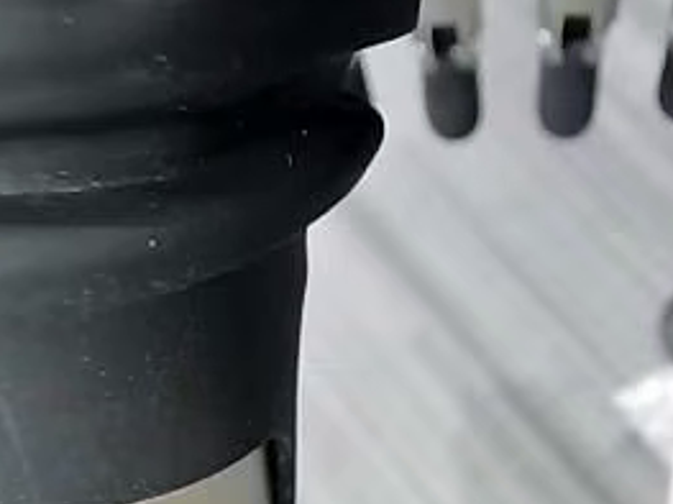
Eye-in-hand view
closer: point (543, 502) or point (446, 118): point (446, 118)
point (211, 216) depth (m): 0.062
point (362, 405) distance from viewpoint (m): 0.610
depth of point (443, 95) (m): 0.160
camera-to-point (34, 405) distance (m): 0.070
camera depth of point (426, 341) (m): 0.593
